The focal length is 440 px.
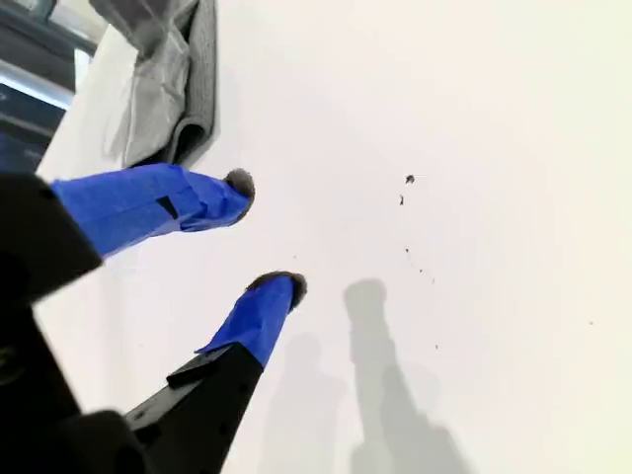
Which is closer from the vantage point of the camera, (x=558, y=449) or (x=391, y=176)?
(x=558, y=449)

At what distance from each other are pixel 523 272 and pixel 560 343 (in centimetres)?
2.1

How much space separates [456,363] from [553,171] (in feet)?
0.208

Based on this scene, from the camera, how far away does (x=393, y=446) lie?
5.53 inches

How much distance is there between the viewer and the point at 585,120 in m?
0.129

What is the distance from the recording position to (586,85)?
0.132m

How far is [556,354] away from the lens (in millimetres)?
117

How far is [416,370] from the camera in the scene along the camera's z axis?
0.143m

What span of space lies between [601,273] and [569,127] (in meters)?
0.044

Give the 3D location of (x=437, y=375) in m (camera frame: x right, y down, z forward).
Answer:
(0.036, 0.043, 0.137)

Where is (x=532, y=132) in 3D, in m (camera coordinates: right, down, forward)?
(0.066, -0.032, 0.139)

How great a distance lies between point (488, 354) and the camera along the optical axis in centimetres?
12.9

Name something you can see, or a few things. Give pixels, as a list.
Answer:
- towel (178, 94)

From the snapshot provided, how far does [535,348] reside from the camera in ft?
0.396

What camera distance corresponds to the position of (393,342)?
0.151 meters

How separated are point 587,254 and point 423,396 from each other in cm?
6.3

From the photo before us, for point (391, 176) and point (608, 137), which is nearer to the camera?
point (608, 137)
